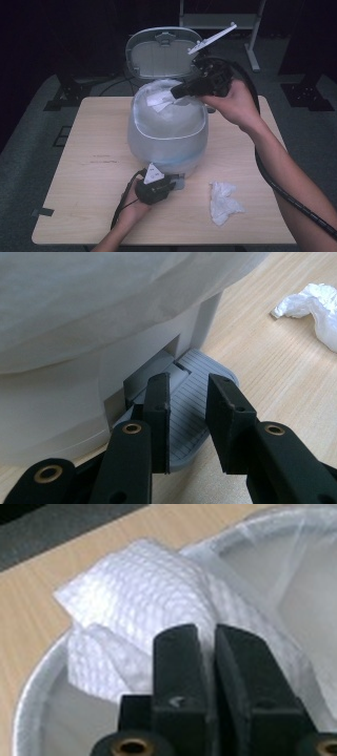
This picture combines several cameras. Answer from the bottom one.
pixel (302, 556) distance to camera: 10 inches
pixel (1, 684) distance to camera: 19 inches
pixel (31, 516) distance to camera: 54 inches
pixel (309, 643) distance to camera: 12 inches
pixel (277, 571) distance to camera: 10 inches
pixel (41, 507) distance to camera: 53 inches
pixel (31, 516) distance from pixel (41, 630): 37 inches
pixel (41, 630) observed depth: 21 inches
